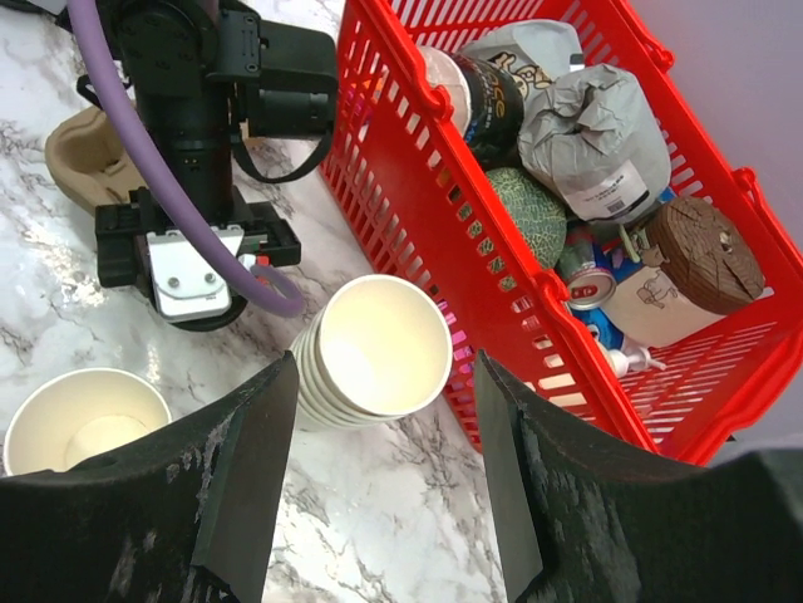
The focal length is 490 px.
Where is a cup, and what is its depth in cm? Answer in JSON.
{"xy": [372, 354], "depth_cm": 39.7}
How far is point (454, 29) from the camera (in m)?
0.497
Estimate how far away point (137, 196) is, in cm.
36.8
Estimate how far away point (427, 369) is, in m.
0.335
